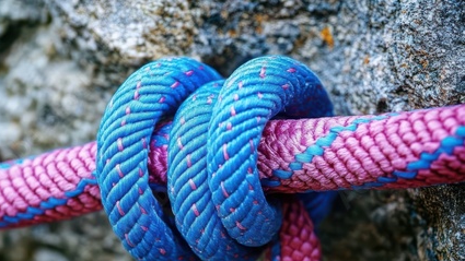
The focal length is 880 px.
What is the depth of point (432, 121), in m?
0.119
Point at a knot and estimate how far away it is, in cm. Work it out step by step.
Pixel: (199, 158)
Edge pixels: (138, 259), (260, 58)
Span in pixels = sqrt((260 - 138)^2 + (259 - 58)^2) = 235 px
Actual span: about 3.5 cm
Depth = focal length * actual span / span in pixels = 880 * 3.5 / 235 = 13.1 cm
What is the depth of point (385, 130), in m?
0.122
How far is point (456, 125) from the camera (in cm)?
11.8
